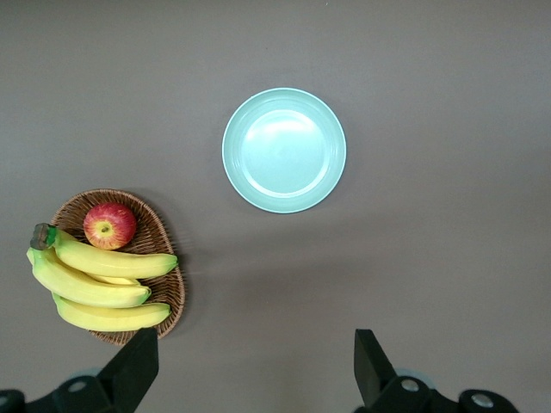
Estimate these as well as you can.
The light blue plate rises two centimetres from the table.
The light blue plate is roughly twenty centimetres across.
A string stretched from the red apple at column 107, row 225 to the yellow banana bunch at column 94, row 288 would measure ten centimetres.
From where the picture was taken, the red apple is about fifty-one centimetres away.
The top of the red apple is seven centimetres above the table.
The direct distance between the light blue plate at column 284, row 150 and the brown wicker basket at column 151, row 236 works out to twenty-seven centimetres.
